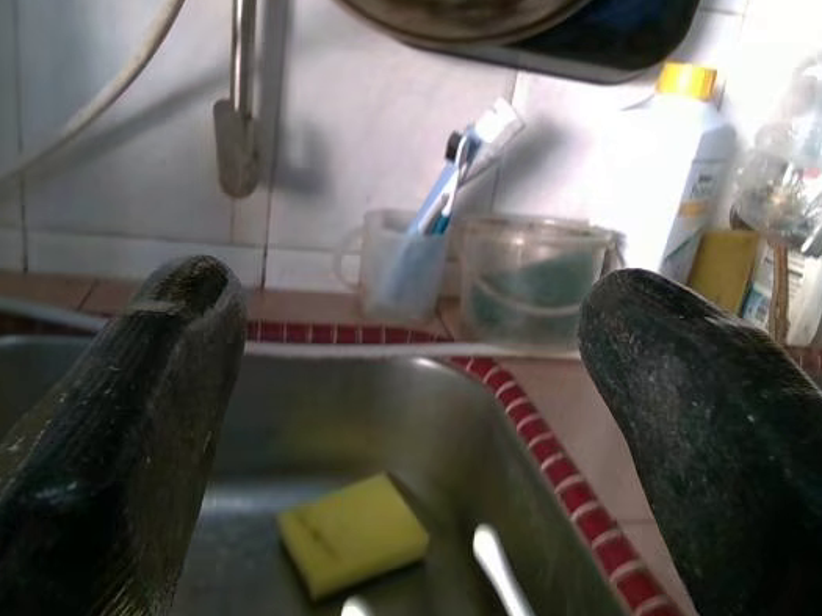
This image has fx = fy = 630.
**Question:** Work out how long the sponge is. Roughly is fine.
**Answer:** 9 cm.

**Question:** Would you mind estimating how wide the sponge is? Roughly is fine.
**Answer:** 7 cm.

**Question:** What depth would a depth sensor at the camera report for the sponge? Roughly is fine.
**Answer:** 46 cm.

